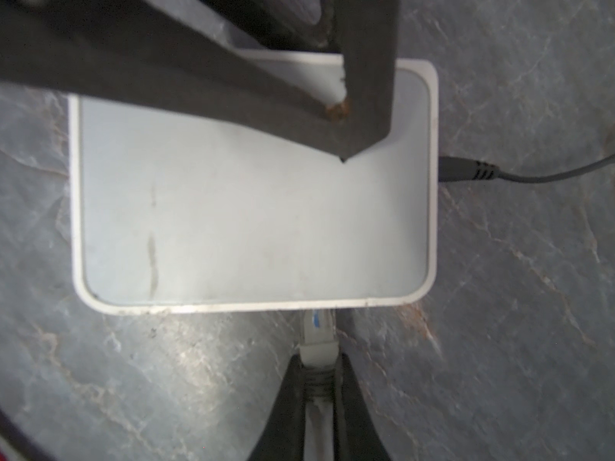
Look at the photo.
Given pixel (192, 35) and pixel (123, 320), the farther one from the lens is pixel (123, 320).
Pixel (285, 430) appears at a camera distance of 0.06 meters.
In this photo, of pixel (562, 118) and pixel (211, 164), the one closer to the camera is pixel (211, 164).
The image puts pixel (601, 271) at a depth of 0.11 meters.
The estimated depth of pixel (253, 206) from the camera is 0.08 meters.
